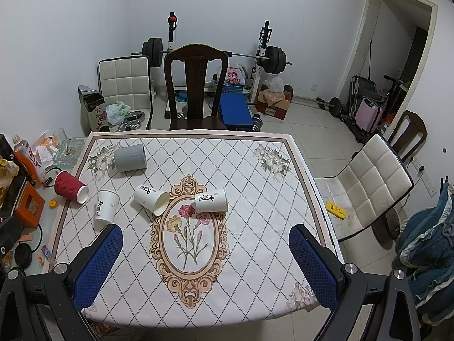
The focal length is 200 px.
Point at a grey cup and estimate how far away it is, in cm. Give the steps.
Pixel: (130, 158)
Edge pixels: (128, 146), (131, 170)
Size in the image = √((131 − 128)² + (170 − 146)²) = 24 px
True size ≈ 7.8 cm
Distance from the camera = focal length × true size ÷ size in the image = 200 × 7.8 ÷ 24 = 65.0 cm
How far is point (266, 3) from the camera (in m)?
1.56
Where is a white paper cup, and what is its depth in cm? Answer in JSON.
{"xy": [156, 200], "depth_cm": 51.0}
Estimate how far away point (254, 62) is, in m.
2.11
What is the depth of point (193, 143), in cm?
75.7
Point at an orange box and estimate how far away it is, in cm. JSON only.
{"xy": [278, 110], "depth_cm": 213.4}
